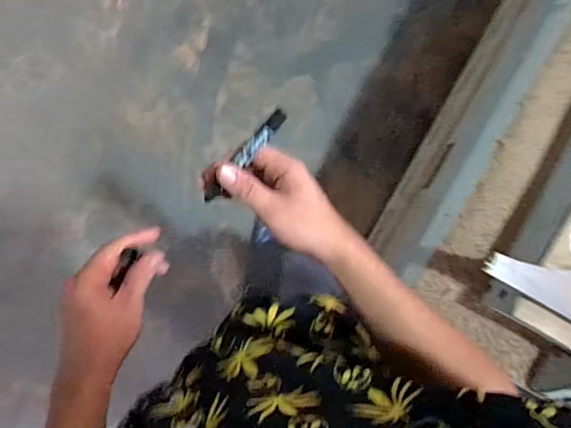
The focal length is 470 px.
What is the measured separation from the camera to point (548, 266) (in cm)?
64.5

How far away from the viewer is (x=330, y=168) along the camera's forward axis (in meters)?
1.664

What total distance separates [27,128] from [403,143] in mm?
1225

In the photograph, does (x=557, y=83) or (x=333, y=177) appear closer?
(x=557, y=83)

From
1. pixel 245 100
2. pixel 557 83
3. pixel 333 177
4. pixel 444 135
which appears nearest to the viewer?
pixel 557 83

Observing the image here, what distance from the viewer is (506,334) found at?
0.730m

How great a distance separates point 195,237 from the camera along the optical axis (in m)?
1.498

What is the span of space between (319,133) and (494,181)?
3.060 ft

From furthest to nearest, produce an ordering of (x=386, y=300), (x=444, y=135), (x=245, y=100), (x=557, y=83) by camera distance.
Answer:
1. (x=245, y=100)
2. (x=444, y=135)
3. (x=557, y=83)
4. (x=386, y=300)

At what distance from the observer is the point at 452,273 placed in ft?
2.484

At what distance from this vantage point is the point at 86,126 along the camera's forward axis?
5.116ft

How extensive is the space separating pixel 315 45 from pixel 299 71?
0.096 meters

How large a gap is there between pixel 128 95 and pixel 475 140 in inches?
43.74

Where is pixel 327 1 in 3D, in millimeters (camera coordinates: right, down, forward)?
(137, -679, 1557)

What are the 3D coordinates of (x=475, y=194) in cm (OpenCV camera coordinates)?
(31.4, -3.0, 78.3)

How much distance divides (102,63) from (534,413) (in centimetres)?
155.9

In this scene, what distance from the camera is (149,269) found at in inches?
19.10

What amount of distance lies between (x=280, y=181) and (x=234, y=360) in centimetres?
18.8

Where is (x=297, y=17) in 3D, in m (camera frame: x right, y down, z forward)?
(0.041, -0.638, 1.585)

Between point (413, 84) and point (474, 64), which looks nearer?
point (474, 64)

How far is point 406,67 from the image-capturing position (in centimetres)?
151.4

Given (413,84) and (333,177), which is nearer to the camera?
(413,84)

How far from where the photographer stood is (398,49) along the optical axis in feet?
4.975
